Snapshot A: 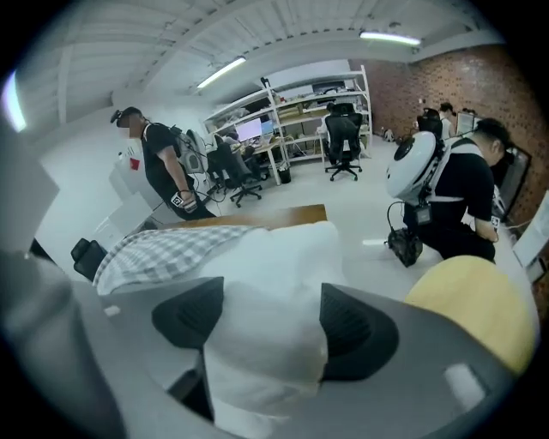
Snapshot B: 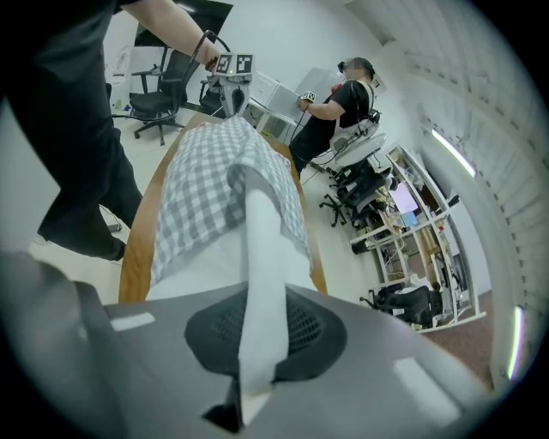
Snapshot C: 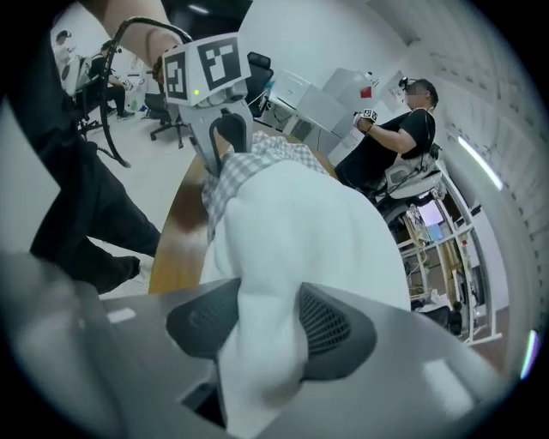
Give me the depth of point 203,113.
0.16 meters

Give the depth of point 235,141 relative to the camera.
0.25 meters

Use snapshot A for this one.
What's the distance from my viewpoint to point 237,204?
1.70 meters

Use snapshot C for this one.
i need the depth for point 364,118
0.58 meters

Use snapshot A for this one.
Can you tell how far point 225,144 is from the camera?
1.43 meters

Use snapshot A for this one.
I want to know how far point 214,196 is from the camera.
2.06 meters

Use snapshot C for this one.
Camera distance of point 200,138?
0.18 meters

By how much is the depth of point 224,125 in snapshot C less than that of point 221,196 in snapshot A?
1.78 meters

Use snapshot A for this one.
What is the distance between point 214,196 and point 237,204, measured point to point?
0.65 meters

